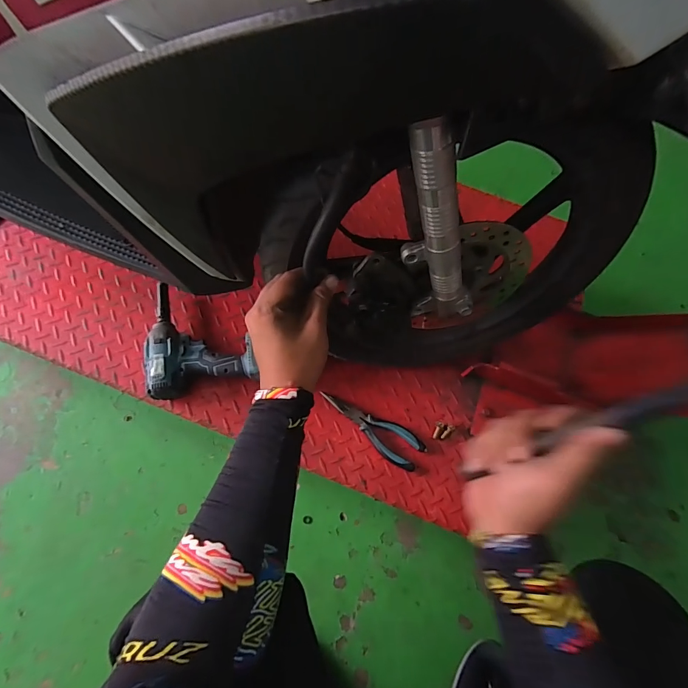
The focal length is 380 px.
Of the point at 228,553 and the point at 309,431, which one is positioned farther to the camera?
the point at 309,431

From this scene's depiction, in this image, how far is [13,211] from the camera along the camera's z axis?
45.8 cm

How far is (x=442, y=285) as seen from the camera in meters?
0.428

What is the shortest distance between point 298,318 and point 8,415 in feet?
2.520

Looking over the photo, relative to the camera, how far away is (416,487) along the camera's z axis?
0.620m

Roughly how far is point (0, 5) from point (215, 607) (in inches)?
15.25

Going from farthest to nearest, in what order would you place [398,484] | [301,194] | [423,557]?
[423,557] → [398,484] → [301,194]

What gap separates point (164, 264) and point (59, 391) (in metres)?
0.560

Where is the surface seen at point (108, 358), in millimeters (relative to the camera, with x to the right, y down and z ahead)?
(-409, 25, 662)

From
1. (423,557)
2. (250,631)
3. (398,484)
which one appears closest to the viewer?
(250,631)

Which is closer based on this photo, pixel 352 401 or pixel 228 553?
pixel 228 553

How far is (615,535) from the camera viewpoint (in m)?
0.756

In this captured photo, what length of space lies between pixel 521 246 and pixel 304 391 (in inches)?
12.07

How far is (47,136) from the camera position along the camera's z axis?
0.286 m

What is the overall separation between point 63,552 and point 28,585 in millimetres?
68

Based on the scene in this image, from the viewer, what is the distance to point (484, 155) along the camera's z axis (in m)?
1.063

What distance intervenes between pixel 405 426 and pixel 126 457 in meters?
0.548

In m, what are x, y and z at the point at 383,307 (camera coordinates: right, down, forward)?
(0.046, -0.042, 0.445)

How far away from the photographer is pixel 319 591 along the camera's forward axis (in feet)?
2.263

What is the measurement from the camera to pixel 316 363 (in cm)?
37.0

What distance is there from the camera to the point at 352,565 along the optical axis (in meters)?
0.711

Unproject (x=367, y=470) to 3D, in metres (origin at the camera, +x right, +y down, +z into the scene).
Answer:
(0.038, 0.208, 0.625)

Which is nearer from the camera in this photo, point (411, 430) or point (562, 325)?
point (411, 430)
